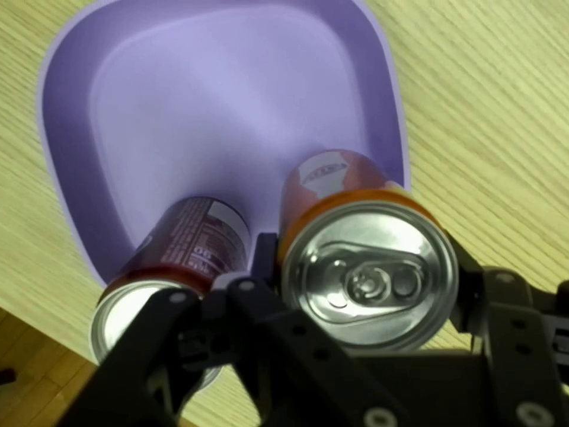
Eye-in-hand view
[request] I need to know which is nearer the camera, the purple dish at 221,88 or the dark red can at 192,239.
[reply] the dark red can
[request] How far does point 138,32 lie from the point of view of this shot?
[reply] approximately 227 millimetres
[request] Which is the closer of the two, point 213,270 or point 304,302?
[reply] point 304,302
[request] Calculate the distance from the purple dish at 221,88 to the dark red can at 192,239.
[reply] approximately 94 millimetres
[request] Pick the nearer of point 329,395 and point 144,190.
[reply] point 329,395
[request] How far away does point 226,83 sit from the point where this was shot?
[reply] approximately 238 millimetres
